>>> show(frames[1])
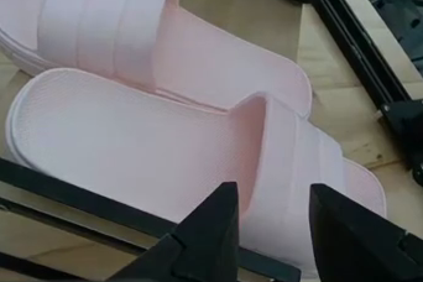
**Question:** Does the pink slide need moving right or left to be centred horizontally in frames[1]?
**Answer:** right

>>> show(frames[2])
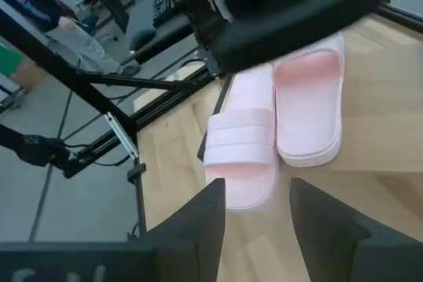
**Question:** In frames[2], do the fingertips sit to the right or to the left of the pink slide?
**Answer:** left

